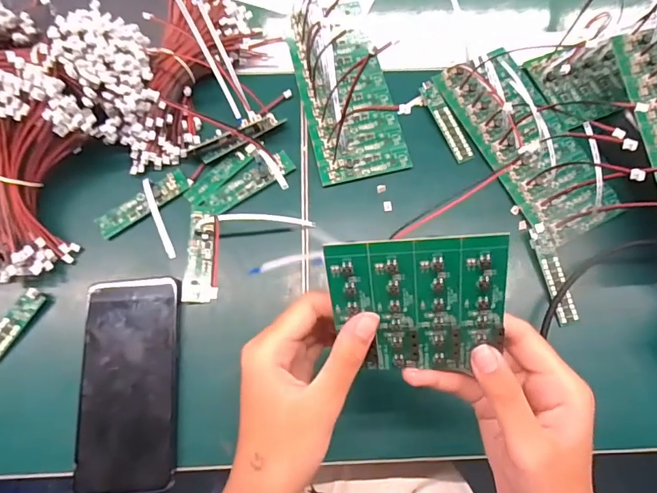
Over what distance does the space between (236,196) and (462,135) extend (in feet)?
0.703

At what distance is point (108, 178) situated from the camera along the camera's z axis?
1.356 ft

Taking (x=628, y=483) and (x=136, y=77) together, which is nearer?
(x=136, y=77)

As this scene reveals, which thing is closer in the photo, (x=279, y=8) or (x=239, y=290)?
(x=239, y=290)

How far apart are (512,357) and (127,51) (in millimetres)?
367

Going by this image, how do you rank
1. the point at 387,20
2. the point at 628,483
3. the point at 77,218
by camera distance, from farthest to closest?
the point at 628,483 → the point at 387,20 → the point at 77,218

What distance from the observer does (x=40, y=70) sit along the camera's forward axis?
0.347 m

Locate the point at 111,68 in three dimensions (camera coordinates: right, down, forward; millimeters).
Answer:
(-176, -145, 355)

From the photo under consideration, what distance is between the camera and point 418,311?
22.7 centimetres

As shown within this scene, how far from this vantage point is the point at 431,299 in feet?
0.729

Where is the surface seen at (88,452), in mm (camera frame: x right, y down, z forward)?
(-173, 149, 326)

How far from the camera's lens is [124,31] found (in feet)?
1.201

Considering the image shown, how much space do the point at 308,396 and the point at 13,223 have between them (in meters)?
0.286

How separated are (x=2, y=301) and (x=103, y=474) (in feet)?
0.542

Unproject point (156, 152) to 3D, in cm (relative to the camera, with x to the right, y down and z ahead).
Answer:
(-15.2, -8.3, 39.0)

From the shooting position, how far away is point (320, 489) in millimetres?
419

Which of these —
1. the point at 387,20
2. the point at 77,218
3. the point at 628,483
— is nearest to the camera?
the point at 77,218

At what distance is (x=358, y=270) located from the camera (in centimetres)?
21.9

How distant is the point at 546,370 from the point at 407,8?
386mm

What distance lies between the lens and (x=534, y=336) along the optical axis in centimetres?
22.7

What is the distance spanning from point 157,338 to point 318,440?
0.598ft

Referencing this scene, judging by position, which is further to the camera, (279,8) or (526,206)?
(279,8)

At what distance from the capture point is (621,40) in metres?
0.357
